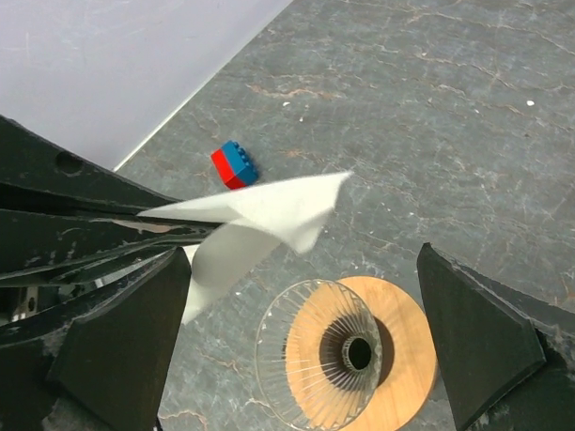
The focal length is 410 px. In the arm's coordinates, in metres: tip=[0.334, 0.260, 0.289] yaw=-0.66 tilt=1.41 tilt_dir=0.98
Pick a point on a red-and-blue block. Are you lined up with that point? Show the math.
Red-and-blue block: at (233, 162)
Spot straight below the gripper: (404, 347)
Offset right in the picture ≈ -0.214 m
Offset up in the picture ≈ 0.271 m
Picture right, in the arm's axes = (cos(yaw), sin(yaw)) = (cos(-0.66), sin(-0.66)) = (0.790, -0.613)
Picture up, in the arm's axes = (-sin(yaw), cos(yaw)) = (0.613, 0.790)
Move = offset right × picture right + offset up × picture up = -0.214 × (0.790, -0.613) + 0.271 × (0.613, 0.790) = (-0.003, 0.345) m
Target = tip + move = (0.334, 0.260) + (-0.003, 0.345) = (0.331, 0.605) m
Length of the move = √((-0.003)² + 0.345²) = 0.345 m
Lined up (within 0.02 m)? 0.345 ≥ 0.02, so no
